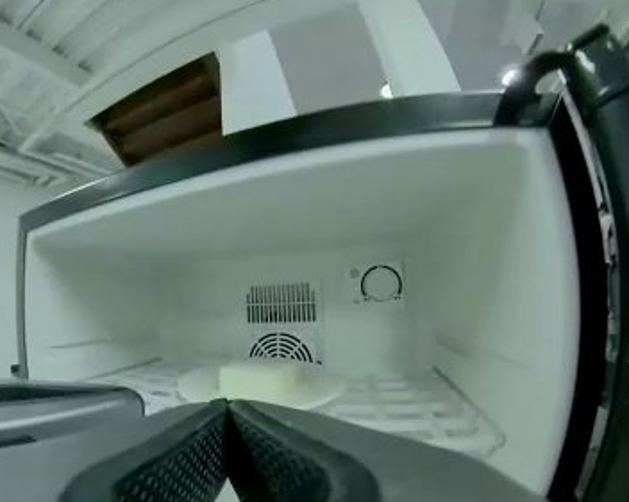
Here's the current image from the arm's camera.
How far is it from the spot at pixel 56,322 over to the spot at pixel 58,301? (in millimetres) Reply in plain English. Approximately 35 mm.
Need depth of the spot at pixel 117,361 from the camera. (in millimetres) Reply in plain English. Roughly 359 mm.
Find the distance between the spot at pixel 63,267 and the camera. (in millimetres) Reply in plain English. I'd estimate 303 mm.
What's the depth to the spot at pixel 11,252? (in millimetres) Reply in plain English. Approximately 2472 mm.
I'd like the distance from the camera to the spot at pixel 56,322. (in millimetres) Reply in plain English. The camera is 275 mm from the spot at pixel 56,322.
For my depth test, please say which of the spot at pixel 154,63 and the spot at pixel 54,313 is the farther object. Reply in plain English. The spot at pixel 154,63.
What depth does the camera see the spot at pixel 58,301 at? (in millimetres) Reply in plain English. It's roughly 284 mm from the lens.
